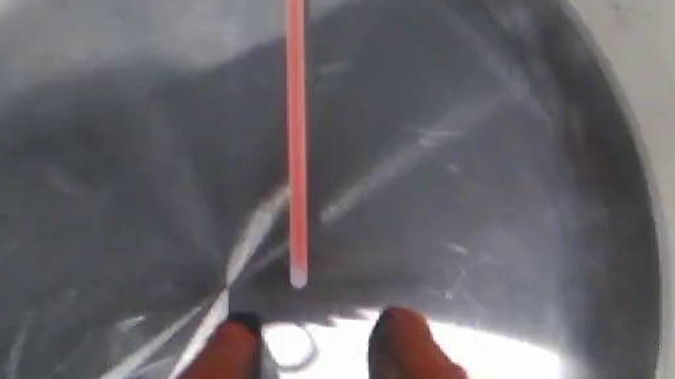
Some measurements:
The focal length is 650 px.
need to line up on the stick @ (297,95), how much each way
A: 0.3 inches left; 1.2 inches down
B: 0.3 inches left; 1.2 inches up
B

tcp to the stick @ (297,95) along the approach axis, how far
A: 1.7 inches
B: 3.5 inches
B

